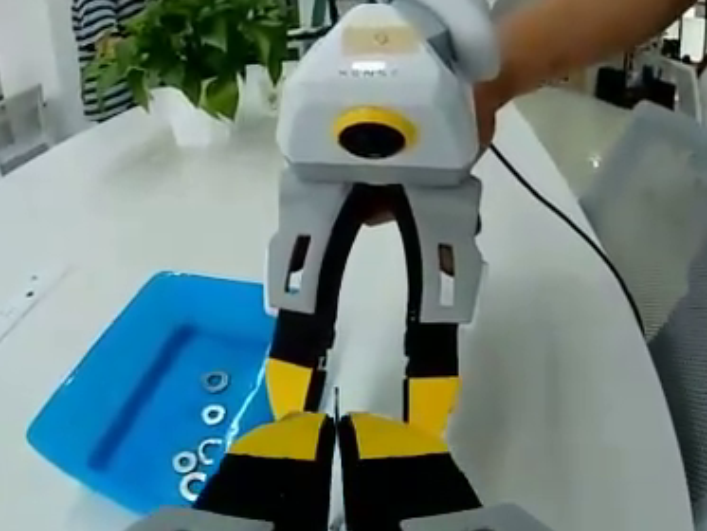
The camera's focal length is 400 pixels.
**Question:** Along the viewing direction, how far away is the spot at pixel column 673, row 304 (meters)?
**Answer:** Around 0.305 m.

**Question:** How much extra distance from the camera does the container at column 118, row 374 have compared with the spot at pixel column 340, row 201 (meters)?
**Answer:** Around 0.056 m.

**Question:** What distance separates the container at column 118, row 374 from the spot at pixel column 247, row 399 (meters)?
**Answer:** Around 0.091 m.

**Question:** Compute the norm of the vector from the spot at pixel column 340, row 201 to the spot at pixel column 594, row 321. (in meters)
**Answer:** Around 0.248 m.

